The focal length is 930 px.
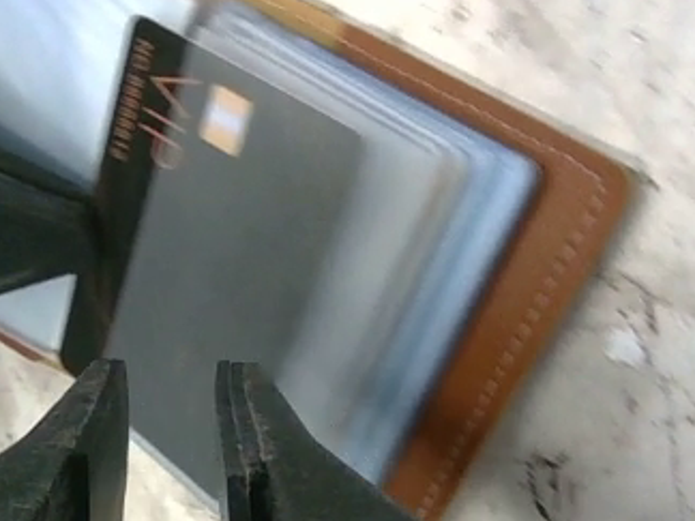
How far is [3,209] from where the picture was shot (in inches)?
6.85

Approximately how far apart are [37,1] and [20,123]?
2.5 centimetres

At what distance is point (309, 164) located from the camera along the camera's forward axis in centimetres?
16.2

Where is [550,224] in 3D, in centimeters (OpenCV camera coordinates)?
(3.1, -0.6, 15.2)

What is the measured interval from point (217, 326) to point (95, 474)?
0.269 ft

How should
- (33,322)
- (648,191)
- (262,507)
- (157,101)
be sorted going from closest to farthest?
1. (262,507)
2. (648,191)
3. (157,101)
4. (33,322)

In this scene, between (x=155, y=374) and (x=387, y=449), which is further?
(x=155, y=374)

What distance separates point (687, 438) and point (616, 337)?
19mm

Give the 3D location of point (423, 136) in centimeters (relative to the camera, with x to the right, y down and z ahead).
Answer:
(1.2, -2.0, 15.4)

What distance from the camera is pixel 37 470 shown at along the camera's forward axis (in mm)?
92

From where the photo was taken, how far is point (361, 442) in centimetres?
17.0

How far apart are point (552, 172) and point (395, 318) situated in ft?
0.115

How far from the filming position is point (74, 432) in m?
0.104

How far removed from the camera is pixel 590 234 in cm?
15.2

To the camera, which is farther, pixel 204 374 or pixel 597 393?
pixel 204 374

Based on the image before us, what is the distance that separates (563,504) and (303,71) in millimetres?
87

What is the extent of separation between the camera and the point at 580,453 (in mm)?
162

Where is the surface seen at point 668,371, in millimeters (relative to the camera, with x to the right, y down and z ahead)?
(49, 17, 153)

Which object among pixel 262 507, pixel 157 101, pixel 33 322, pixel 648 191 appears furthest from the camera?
pixel 33 322

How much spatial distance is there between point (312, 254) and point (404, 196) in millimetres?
21

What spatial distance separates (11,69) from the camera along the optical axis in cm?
18.5

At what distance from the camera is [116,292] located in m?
0.191

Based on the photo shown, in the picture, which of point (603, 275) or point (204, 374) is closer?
point (603, 275)
